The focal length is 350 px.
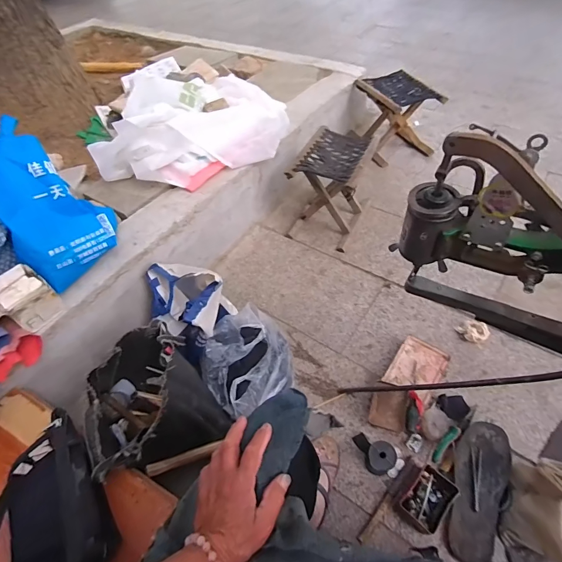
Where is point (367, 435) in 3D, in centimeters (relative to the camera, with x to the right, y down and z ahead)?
(21.4, 38.2, 87.1)

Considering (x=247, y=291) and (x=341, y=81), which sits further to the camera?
(x=341, y=81)

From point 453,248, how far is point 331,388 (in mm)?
611

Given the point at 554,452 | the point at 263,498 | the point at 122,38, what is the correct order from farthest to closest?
the point at 122,38, the point at 554,452, the point at 263,498

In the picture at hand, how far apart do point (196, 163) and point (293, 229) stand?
15.87 inches

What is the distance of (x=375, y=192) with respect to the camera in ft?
5.172

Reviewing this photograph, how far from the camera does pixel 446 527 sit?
28.85 inches

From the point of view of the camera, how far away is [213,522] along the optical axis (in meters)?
0.385

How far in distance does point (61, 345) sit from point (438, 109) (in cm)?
181.5

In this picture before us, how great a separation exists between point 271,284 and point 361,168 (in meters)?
0.461

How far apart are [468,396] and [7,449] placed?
1.077m

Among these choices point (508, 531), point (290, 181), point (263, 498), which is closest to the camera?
point (263, 498)

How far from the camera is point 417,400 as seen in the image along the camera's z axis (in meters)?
0.840

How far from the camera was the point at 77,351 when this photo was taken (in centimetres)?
91.8

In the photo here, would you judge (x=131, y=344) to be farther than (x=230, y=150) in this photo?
No

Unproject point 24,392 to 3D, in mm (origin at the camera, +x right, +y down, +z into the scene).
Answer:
(-603, 263, 831)

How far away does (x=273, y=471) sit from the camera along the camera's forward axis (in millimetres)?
431

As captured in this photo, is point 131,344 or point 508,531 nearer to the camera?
point 508,531

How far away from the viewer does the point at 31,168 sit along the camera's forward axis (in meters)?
0.774

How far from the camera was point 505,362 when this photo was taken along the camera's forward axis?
3.033 feet

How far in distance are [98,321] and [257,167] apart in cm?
70.7

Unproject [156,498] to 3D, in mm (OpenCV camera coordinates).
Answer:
(-235, 411, 665)

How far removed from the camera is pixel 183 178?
1116mm
